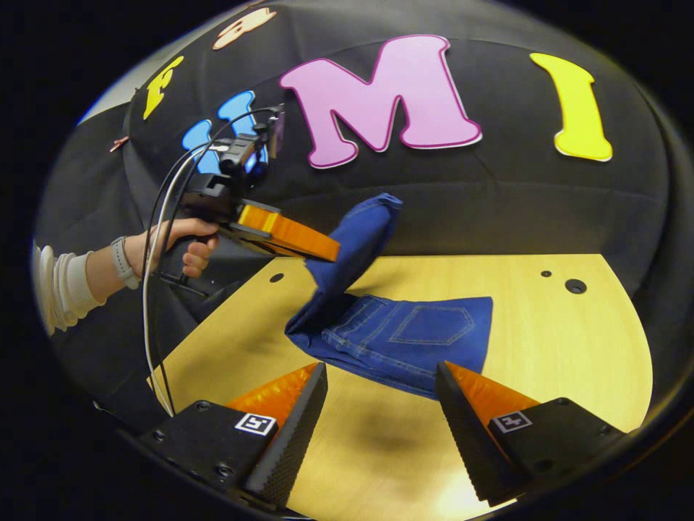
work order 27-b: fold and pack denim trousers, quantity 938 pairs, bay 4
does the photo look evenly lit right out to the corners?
no, the middle is well lit but the corners fade to black around the rounded fisheye view.

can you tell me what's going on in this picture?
someone is using a hand-held gripper with orange jaws to lift part of a folded pair of blue jeans on a wooden table, with big colourful letters on a black cloth behind.

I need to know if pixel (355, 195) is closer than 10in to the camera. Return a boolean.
False

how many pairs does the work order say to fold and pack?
the work order says 938 pairs.

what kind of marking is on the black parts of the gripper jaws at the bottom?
small black and white square tags

